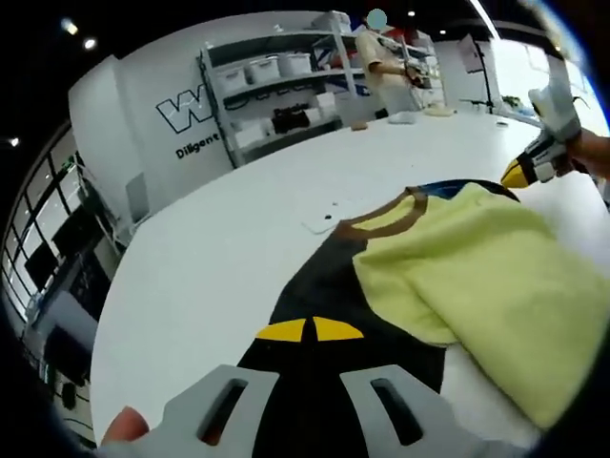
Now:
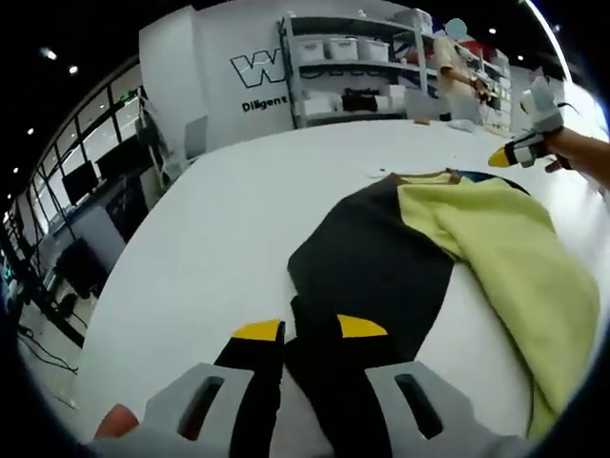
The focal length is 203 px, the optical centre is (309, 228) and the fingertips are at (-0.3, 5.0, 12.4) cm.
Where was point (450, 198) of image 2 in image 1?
[423, 247]
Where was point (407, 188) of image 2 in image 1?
[365, 257]
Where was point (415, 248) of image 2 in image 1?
[394, 345]
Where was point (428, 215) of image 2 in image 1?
[400, 284]
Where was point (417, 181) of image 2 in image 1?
[375, 226]
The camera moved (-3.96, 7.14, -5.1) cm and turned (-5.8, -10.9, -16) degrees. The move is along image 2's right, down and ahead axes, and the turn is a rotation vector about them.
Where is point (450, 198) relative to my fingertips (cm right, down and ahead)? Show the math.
In image 1: (423, 247)
Lens distortion: too large to triangulate
Depth by eye ≈ 19.5 cm
Right of the camera ≈ 16.6 cm
Down from the camera ≈ -3.5 cm
Offset = (right, down, depth) - fingertips = (16.6, -3.5, 19.5) - (-0.3, 5.0, 12.4) = (16.9, -8.5, 7.1) cm
If I closed now, would that point be between the fingertips? no
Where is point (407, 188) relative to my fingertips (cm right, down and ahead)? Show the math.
In image 1: (365, 257)
Lens distortion: too large to triangulate
Depth by eye ≈ 21.2 cm
Right of the camera ≈ 11.4 cm
Down from the camera ≈ -4.7 cm
Offset = (right, down, depth) - fingertips = (11.4, -4.7, 21.2) - (-0.3, 5.0, 12.4) = (11.7, -9.7, 8.8) cm
If I closed now, would that point be between the fingertips? no
